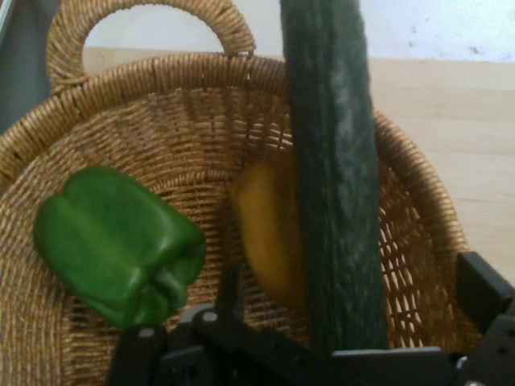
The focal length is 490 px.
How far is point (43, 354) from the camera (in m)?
0.268
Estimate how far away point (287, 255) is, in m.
0.234
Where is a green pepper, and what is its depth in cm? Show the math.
Position in the image: (127, 253)
Edge pixels: (52, 196), (186, 299)
Size in the image = sqrt((186 - 52)^2 + (299 - 196)^2) = 169 px
Real size: about 8.5 cm
Depth = focal length * real size / size in the image = 490 * 8.5 / 169 = 24.6 cm
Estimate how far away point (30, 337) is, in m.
0.266
